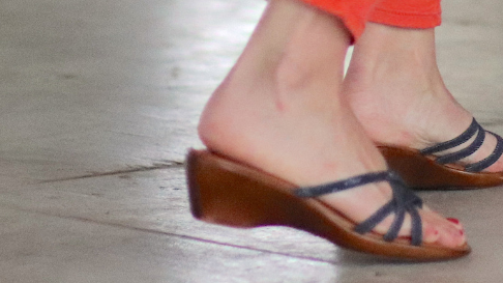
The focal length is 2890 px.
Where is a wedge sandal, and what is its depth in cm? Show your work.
Pixel: (307, 210)
Opposite edges: (186, 181), (469, 246)
Span in the image = √((469 − 186)² + (246 − 181)²) = 290 px
Real span ≈ 23.0 cm
Depth = focal length × real span / span in the image = 2890 × 23.0 / 290 = 229.2 cm
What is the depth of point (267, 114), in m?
2.289
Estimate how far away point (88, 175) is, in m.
2.564
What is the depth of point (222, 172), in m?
2.300
